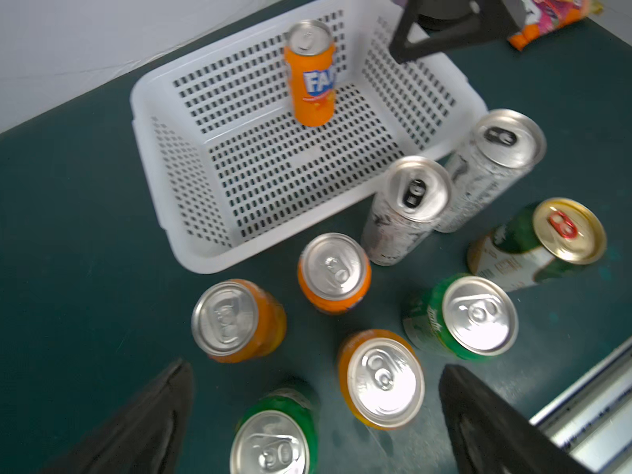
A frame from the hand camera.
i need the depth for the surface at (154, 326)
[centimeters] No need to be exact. 33
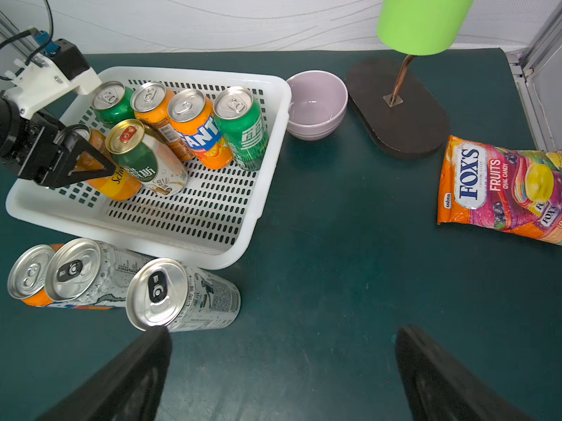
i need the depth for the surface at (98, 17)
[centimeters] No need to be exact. 55
